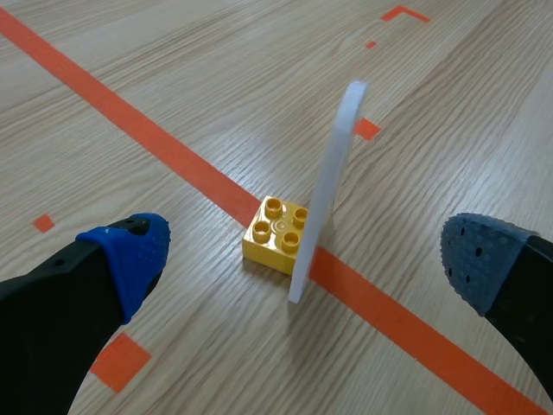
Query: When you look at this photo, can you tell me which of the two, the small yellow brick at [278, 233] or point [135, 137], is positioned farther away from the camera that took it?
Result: Between the small yellow brick at [278, 233] and point [135, 137], the more distant from the lens is point [135, 137].
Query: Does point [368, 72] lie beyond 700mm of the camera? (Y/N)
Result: N
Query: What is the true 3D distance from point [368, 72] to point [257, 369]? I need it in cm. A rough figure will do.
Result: As the crow flies, point [368, 72] to point [257, 369] is 26cm.
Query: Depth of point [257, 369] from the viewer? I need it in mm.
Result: Relative to the camera, point [257, 369] sits at a depth of 156mm.
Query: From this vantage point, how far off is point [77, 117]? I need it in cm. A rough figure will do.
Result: In this image, the depth of point [77, 117] is roughly 23cm.
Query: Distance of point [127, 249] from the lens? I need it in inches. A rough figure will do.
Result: The camera sees point [127, 249] at a depth of 4in.
